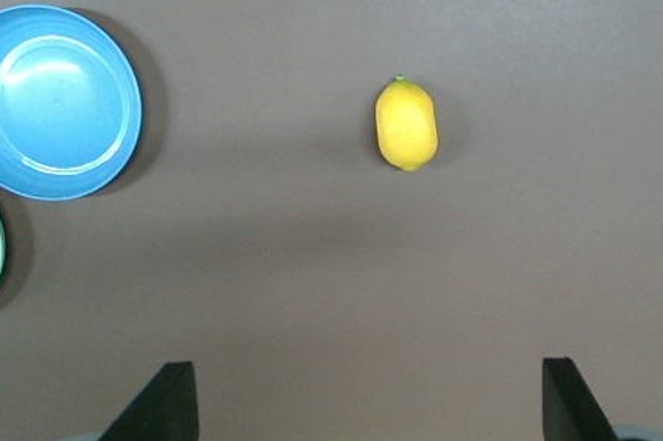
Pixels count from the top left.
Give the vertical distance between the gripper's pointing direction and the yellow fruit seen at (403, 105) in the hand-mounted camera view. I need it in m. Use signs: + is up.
0.058

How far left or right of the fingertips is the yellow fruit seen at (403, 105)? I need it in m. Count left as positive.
-0.009

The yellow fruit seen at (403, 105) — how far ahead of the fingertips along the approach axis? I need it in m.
0.401

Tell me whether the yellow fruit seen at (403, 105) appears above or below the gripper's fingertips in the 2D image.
above

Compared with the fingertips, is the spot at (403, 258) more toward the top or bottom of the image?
top

